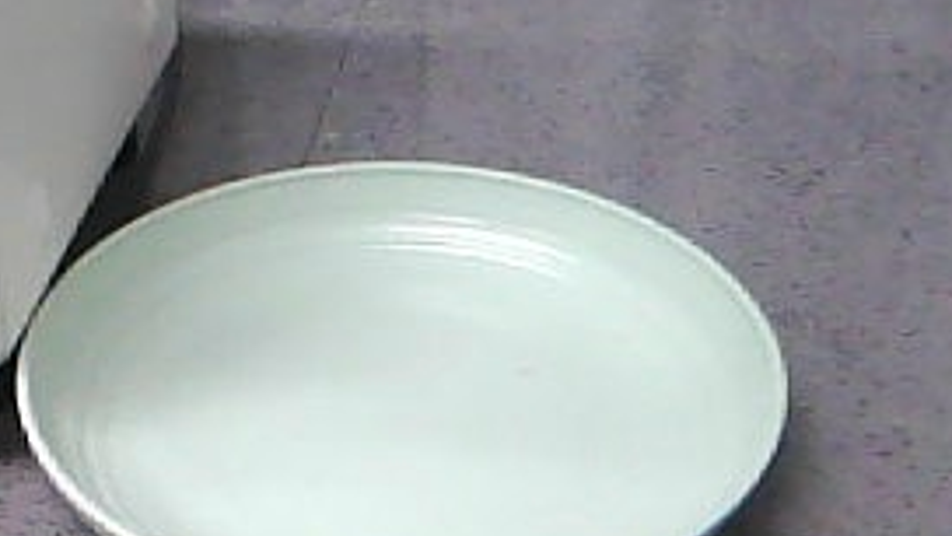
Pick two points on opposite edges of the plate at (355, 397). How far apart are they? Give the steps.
Actual span ~ 19.0 cm
Edges: (19, 401), (785, 401)
Span in pixels = 785 - 19 = 766 px
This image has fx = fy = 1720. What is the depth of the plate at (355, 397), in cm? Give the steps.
Distance from the camera = focal length * actual span / span in pixels = 1720 * 19.0 / 766 = 42.7 cm
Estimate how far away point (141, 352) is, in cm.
48.1
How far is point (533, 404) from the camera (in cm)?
46.4
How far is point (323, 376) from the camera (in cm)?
47.9
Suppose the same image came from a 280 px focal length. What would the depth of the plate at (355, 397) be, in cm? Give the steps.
Distance from the camera = focal length * actual span / span in pixels = 280 * 19.0 / 766 = 6.9 cm
